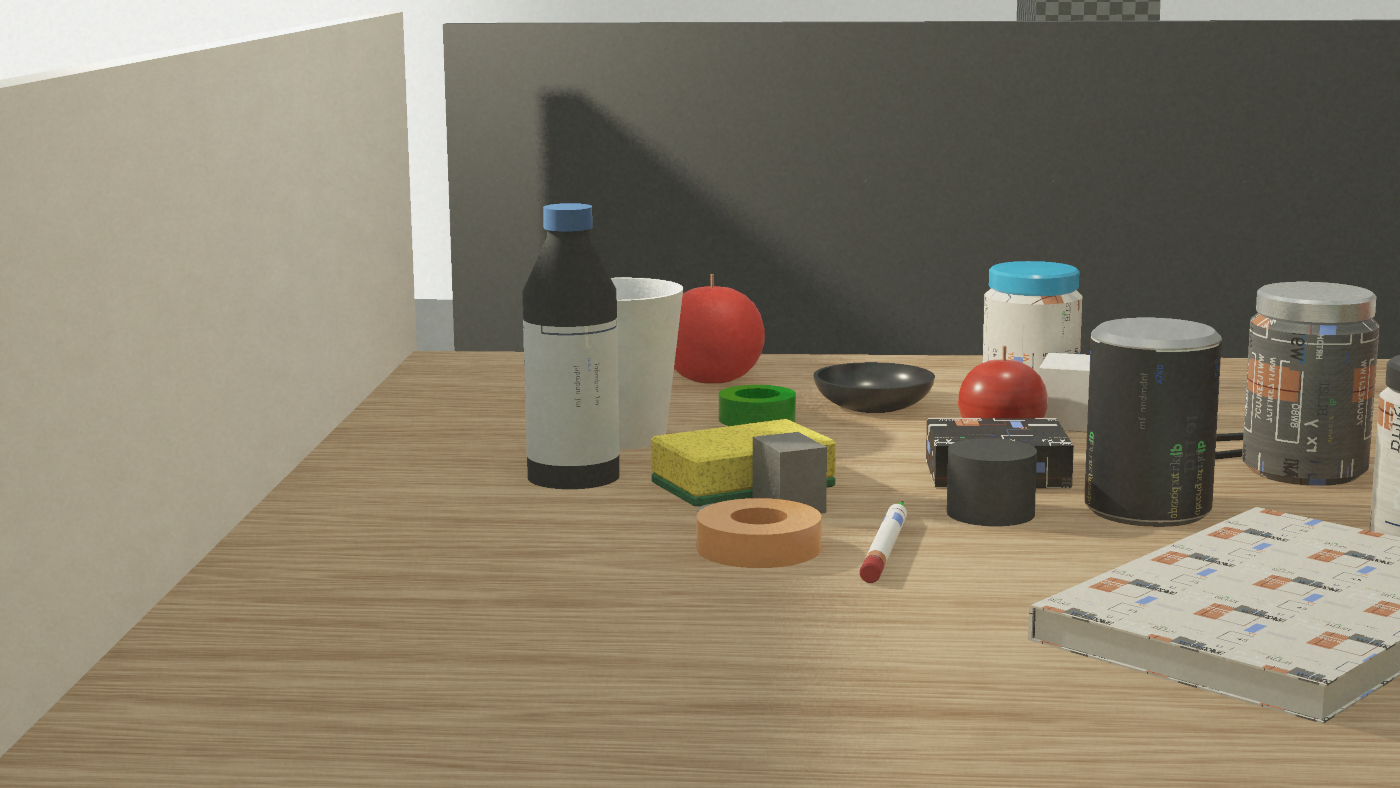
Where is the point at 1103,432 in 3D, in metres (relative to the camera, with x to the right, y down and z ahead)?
(0.233, 0.022, 1.132)

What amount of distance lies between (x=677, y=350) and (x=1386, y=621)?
25.82 inches

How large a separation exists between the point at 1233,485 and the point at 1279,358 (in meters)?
0.083

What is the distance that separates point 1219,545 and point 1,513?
608mm

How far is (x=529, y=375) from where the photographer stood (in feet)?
3.974

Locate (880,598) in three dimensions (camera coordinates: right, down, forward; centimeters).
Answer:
(9.3, 10.6, 101.3)

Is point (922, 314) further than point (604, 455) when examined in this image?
Yes

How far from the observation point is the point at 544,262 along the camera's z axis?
3.925ft

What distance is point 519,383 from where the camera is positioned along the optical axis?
149.9 cm

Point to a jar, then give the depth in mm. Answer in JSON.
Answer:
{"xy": [1032, 311], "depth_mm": 1383}

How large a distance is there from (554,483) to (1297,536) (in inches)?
17.43

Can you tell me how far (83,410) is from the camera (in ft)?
2.990

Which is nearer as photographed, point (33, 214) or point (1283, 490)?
point (33, 214)

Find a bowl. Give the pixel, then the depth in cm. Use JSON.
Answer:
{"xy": [874, 376], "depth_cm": 145.1}

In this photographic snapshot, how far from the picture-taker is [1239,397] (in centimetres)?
143.8

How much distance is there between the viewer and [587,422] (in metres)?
1.206

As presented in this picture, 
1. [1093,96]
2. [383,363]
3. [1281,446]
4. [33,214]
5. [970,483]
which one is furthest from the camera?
[1093,96]

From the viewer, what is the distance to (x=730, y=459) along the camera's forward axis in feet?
3.863

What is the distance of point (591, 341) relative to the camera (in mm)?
1196
